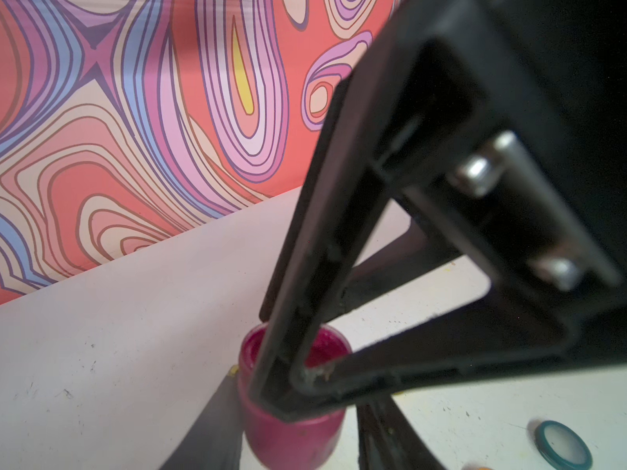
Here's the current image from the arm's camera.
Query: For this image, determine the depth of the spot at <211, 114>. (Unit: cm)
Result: 47.3cm.
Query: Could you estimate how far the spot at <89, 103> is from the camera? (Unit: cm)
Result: 35.2cm.
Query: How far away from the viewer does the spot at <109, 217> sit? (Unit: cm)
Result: 41.8cm.
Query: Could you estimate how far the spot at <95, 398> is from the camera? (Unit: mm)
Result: 257mm.
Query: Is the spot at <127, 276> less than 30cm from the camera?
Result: No.
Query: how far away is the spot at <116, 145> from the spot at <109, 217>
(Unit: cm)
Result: 11.2cm.
